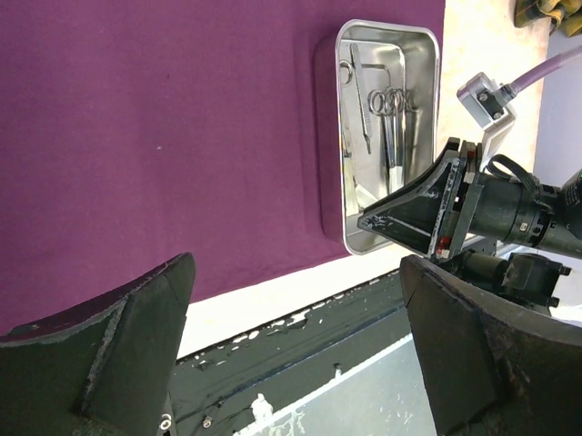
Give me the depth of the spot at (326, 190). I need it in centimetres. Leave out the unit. 39.0
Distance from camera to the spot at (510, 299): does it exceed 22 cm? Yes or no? Yes
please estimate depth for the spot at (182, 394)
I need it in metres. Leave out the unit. 0.347
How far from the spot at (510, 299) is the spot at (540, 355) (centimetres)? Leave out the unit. 53.4
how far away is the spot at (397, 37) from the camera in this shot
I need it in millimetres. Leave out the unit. 397
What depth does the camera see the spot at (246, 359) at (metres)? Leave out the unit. 0.389
